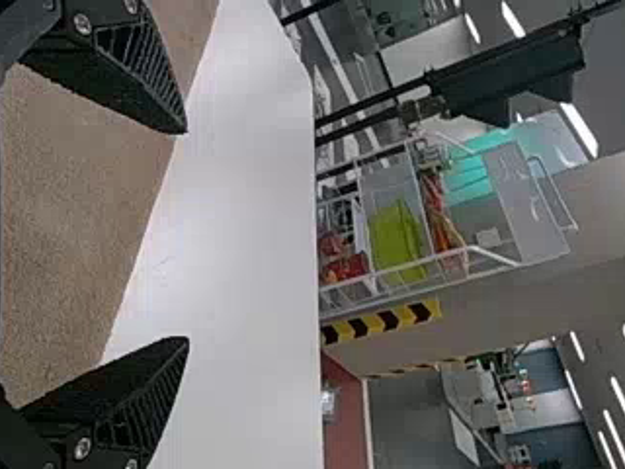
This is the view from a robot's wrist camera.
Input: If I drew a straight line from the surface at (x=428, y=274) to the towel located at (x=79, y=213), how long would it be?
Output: 68.0 in
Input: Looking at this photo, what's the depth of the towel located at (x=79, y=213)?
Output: 13.6 in
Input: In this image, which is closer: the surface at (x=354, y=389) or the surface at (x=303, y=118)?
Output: the surface at (x=303, y=118)
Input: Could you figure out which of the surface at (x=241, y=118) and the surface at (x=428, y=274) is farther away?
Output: the surface at (x=428, y=274)
